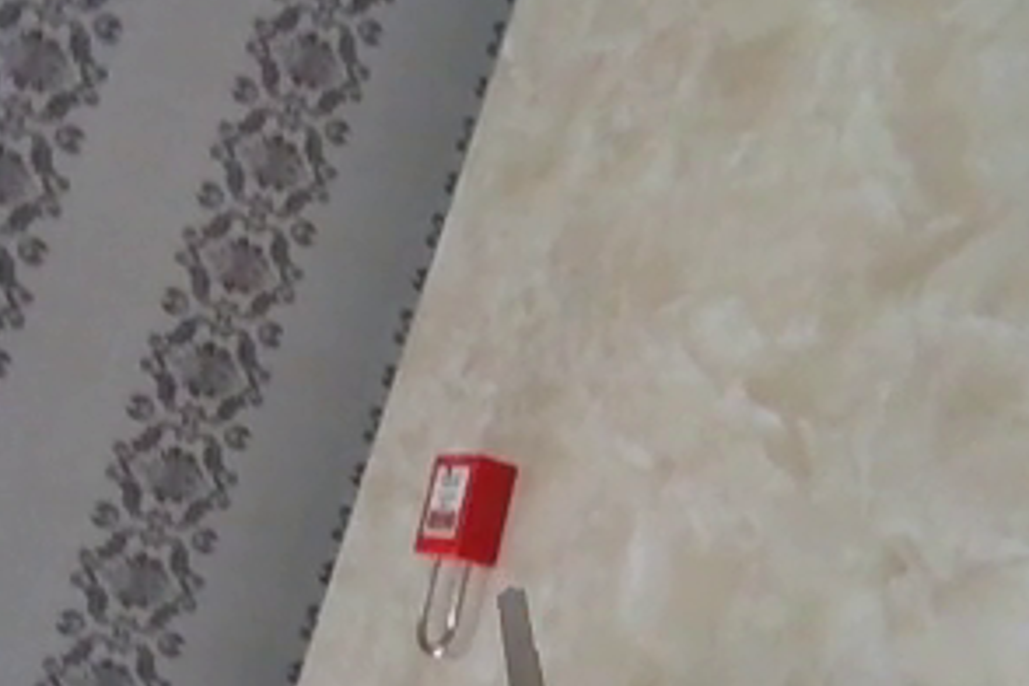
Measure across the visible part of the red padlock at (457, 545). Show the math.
Real size ≈ 9.2 cm
Endpoints: (432, 656), (477, 458)
Size in pixels = √((477 - 432)² + (656 - 458)²) = 203 px
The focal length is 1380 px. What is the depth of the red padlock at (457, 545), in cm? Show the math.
Depth = focal length × real size / size in pixels = 1380 × 9.2 / 203 = 62.5 cm
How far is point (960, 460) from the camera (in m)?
0.395
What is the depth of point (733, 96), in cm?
53.7
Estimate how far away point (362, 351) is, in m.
0.792
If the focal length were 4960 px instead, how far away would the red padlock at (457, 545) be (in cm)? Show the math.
Depth = focal length × real size / size in pixels = 4960 × 9.2 / 203 = 224.8 cm
